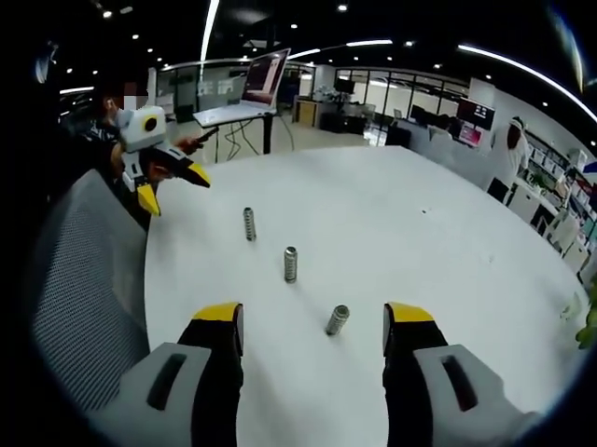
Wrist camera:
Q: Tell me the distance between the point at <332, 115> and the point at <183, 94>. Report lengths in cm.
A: Around 421.2 cm.
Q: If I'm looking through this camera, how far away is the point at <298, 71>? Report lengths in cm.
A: Around 457.0 cm.
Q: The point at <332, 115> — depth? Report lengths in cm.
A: Around 436.6 cm.
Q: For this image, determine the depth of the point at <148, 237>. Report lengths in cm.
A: Around 29.4 cm.
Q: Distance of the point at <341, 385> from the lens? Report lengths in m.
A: Around 0.147 m.
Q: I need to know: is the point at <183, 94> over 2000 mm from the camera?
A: Yes.
